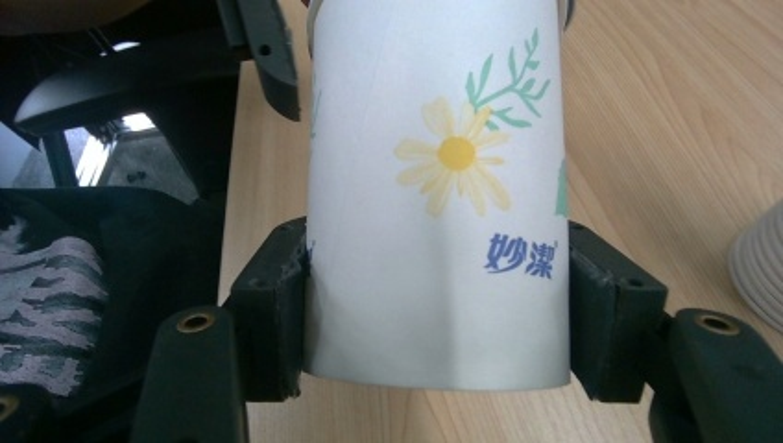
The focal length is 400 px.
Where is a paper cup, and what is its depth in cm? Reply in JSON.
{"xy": [436, 314], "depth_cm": 6.8}
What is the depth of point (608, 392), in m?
0.073
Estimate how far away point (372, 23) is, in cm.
7.1
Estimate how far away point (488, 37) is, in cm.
6.9
